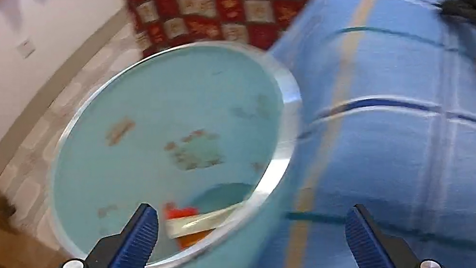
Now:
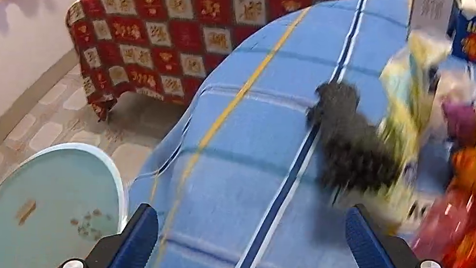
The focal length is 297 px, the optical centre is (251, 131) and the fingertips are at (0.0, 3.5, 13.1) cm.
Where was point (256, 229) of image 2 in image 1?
[436, 85]
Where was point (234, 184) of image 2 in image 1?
[403, 52]
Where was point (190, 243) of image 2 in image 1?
[382, 98]
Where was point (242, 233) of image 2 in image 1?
[427, 87]
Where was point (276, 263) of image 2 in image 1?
[464, 109]
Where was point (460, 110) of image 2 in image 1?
out of view
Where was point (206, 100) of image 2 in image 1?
out of view
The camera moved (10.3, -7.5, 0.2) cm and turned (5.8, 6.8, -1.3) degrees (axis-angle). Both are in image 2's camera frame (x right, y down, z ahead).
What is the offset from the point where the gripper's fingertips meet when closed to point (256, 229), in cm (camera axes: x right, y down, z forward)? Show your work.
Match in image 1: (436, 85)
Lens distortion: too large to triangulate
Estimated depth ≈ 18.5 cm
Right of the camera ≈ 0.3 cm
Down from the camera ≈ 6.4 cm
From the fingertips = (right, down, depth) - fingertips = (0.3, 6.4, 18.5) - (0.0, 3.5, 13.1) = (0.3, 2.9, 5.4) cm
If I closed now, would that point be between the fingertips? no
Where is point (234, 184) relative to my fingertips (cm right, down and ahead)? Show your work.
Match in image 1: (403, 52)
Lens distortion: too large to triangulate
Estimated depth ≈ 21.2 cm
Right of the camera = (x - centre x) · depth / focal length = (234 - 251) · 21.2 / 297 = -1.2 cm
Down from the camera = (y - centre y) · depth / focal length = (184 - 131) · 21.2 / 297 = 3.8 cm
From the fingertips = (right, down, depth) - fingertips = (-1.2, 3.8, 21.2) - (0.0, 3.5, 13.1) = (-1.2, 0.3, 8.1) cm
If I closed now, would that point be between the fingertips? no
